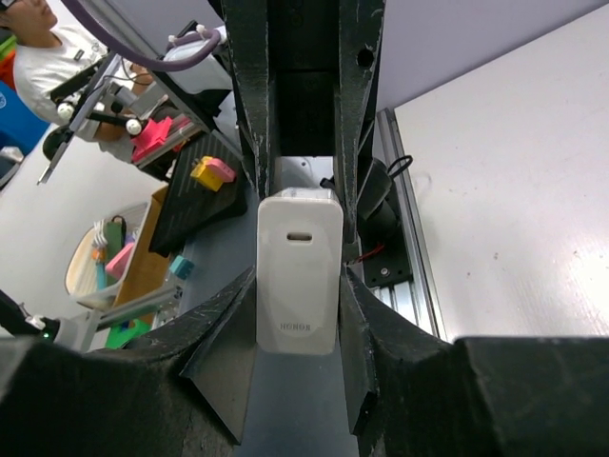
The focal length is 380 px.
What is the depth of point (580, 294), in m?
0.40
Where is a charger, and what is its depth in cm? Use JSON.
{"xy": [299, 219], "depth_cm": 13.3}
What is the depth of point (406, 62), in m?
0.69
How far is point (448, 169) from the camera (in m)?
0.60
